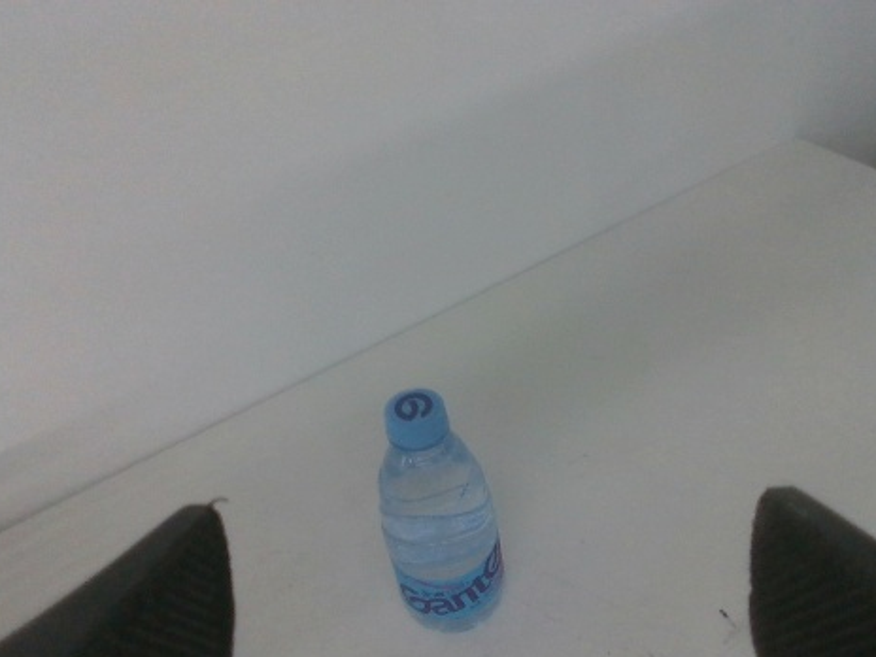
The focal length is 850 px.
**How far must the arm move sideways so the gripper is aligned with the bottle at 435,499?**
Approximately 1.8 cm to the left.

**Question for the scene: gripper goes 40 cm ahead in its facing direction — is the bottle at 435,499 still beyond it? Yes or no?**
No

